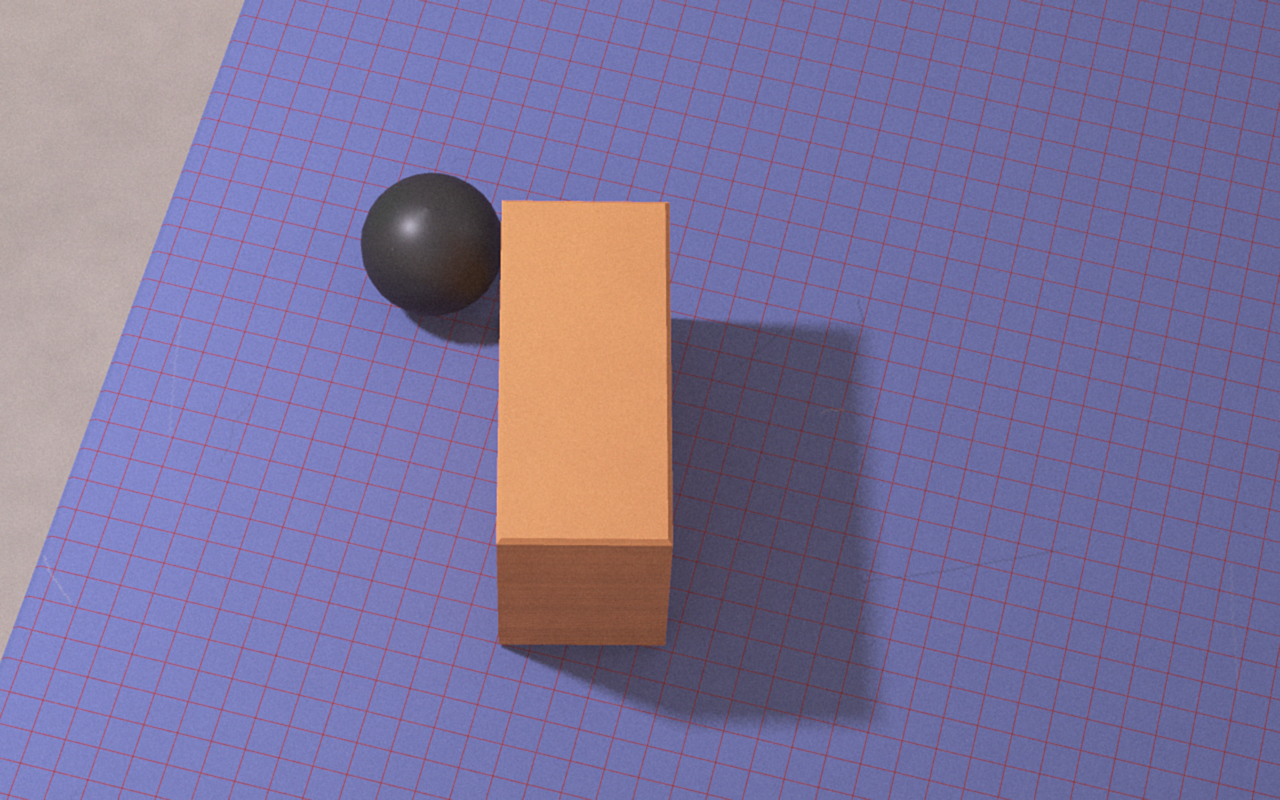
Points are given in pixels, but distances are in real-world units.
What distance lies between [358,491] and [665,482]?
0.390ft

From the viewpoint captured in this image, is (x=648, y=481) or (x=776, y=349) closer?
(x=648, y=481)

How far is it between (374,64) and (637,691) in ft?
0.77

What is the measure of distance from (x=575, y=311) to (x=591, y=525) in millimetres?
69

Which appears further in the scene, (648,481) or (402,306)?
(402,306)

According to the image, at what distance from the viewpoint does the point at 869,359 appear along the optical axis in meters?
1.10

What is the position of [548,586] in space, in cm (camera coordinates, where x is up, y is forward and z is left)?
(-5.3, 101.3, 2.6)

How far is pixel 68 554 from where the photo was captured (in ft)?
3.48

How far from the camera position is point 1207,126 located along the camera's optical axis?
1.14 metres

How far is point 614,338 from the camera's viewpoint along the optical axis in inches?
40.14

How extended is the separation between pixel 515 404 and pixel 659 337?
0.154ft

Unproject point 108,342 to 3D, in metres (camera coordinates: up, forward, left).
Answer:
(0.030, 1.830, 0.274)

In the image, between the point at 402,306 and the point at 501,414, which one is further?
the point at 402,306

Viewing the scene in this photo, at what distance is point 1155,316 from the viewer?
110.9 cm

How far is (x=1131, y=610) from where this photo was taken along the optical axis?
1.06 meters

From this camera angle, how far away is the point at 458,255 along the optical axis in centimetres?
106.9

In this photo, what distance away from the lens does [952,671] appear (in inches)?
41.32
